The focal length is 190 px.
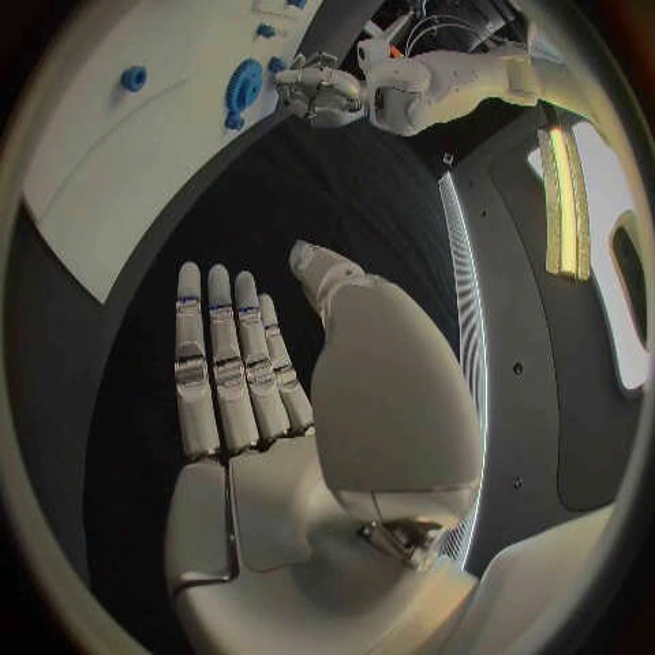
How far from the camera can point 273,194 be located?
70.1 cm

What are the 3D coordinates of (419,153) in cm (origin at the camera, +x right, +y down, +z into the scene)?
(137.8, -197.2, 195.7)

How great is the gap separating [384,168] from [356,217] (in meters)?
0.723

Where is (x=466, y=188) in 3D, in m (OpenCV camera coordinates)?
(1.751, -1.350, 1.601)

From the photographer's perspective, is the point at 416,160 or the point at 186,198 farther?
the point at 416,160

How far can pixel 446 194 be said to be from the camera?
1869mm

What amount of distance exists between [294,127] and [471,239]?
1.826 m

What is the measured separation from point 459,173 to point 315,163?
7.365 feet

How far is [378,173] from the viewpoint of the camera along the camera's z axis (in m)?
1.200

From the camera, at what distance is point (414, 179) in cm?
155.2

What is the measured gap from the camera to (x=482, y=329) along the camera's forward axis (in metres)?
1.186

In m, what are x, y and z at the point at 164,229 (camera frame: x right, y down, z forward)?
(-0.205, -0.101, 0.175)

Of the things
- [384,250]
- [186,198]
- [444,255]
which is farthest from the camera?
[444,255]

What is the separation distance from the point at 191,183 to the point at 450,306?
1.693m

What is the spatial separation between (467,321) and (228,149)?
1.775 meters

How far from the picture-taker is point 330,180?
0.910 metres

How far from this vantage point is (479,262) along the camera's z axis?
1326 millimetres

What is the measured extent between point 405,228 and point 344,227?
0.616m

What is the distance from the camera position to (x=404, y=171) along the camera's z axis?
4.838 feet

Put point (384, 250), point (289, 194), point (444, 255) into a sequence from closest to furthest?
point (289, 194), point (384, 250), point (444, 255)

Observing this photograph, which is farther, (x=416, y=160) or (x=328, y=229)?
(x=416, y=160)

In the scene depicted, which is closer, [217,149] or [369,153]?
[217,149]

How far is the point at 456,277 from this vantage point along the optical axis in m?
1.488
